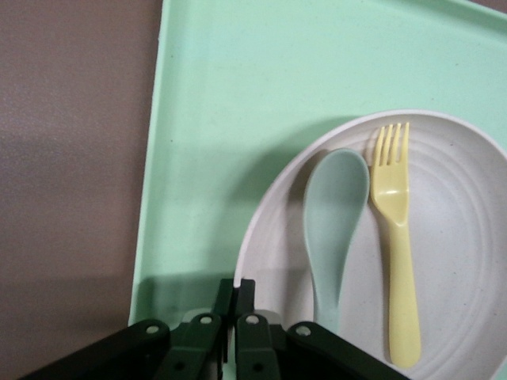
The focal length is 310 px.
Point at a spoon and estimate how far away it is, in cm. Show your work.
Position in the image: (333, 214)
Edges: (313, 291), (347, 149)
Size in the image = √((347 - 313)² + (291 - 149)²) = 146 px
Real size ≈ 7.8 cm
Depth = focal length · real size / size in the image = 310 · 7.8 / 146 = 16.6 cm
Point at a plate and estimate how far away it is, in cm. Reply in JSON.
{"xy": [459, 198], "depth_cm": 19.3}
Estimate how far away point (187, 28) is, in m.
0.150
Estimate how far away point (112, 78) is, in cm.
14.6
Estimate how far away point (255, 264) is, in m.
0.166
